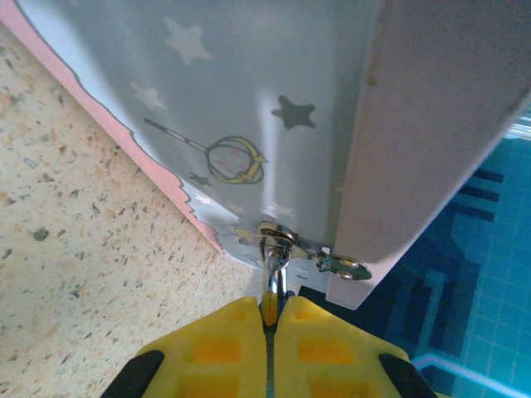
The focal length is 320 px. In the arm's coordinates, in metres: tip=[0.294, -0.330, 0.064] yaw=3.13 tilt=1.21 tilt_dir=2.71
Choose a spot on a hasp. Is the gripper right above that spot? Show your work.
Hasp: at (278, 238)
Where the gripper would land: (124, 254)
Offset right in the picture ≈ 0.022 m
Offset up in the picture ≈ 0.006 m
Picture right, in the arm's axes = (cos(yaw), sin(yaw)) = (cos(3.13), sin(3.13)) = (-1.000, 0.012)
Picture up, in the arm's axes = (-sin(yaw), cos(yaw)) = (-0.012, -1.000)
Move = offset right × picture right + offset up × picture up = 0.022 × (-1.000, 0.012) + 0.006 × (-0.012, -1.000) = (-0.022, -0.006) m
Target = tip + move = (0.294, -0.330) + (-0.022, -0.006) = (0.272, -0.336) m
Distance to move = √((-0.022)² + (-0.006)²) = 0.023 m
Lined up (within 0.02 m)? 0.023 ≥ 0.02, so no
